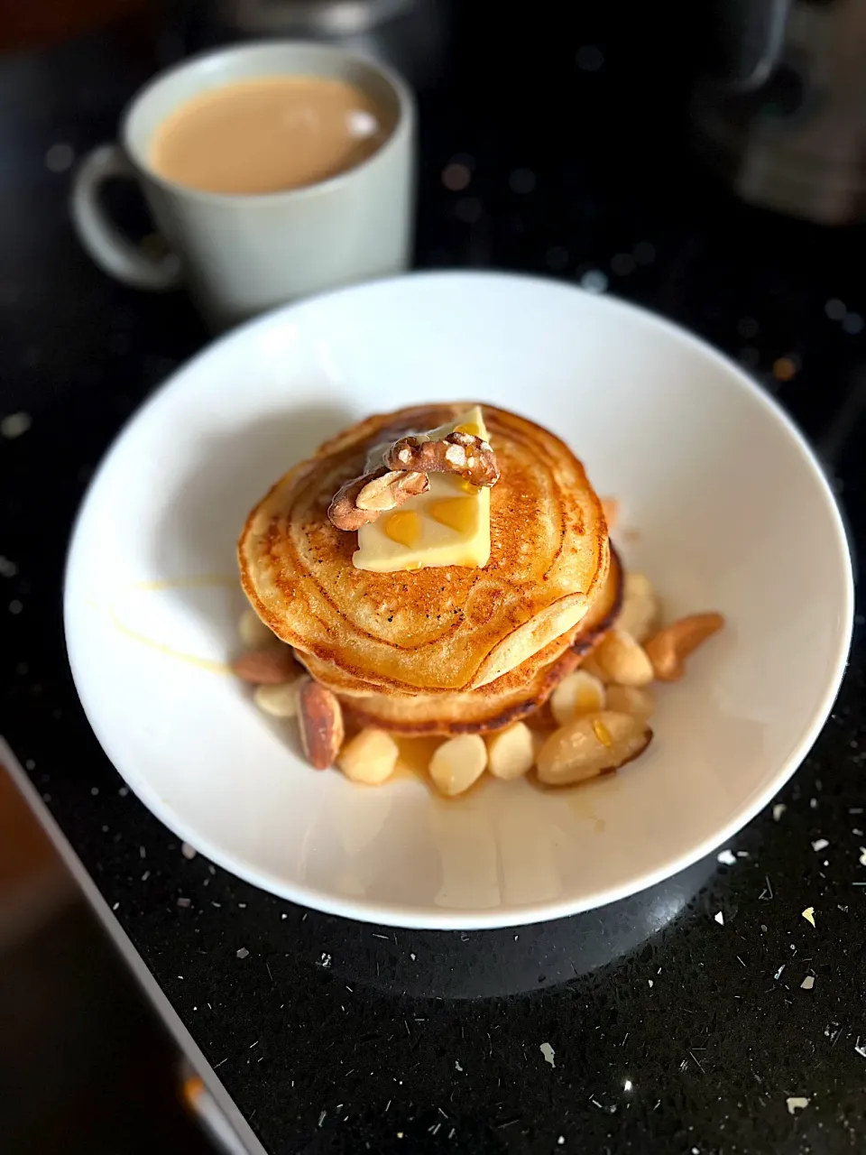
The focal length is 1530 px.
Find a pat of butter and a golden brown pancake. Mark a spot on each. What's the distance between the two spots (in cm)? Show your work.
Pat of butter: pixel (434, 522), depth ~ 40.2 cm
Golden brown pancake: pixel (429, 599), depth ~ 40.3 cm
Difference across the image ~ 2.0 cm
Depth difference = 40.3 - 40.2 = 0.1 cm
Distance = sqrt(difference across the image**2 + depth difference**2) = sqrt(2.0**2 + 0.1**2) = 2.0 cm
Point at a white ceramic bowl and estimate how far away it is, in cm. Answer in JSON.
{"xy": [678, 532], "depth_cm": 45.9}
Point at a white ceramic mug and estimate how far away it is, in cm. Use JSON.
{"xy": [256, 226], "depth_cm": 47.2}
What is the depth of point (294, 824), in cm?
40.0
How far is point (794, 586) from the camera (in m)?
0.416
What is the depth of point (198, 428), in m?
0.460
